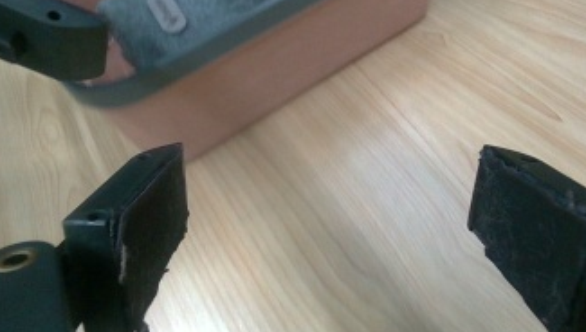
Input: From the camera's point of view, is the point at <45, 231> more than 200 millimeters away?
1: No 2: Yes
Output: 2
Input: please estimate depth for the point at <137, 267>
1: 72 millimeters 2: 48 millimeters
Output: 1
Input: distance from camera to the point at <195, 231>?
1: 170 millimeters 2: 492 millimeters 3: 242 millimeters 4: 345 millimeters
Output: 3
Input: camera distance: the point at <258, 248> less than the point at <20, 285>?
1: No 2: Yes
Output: 1
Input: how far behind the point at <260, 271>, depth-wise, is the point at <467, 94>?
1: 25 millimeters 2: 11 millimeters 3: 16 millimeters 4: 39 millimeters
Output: 4
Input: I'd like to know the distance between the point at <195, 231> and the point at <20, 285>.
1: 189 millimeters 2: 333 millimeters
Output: 1
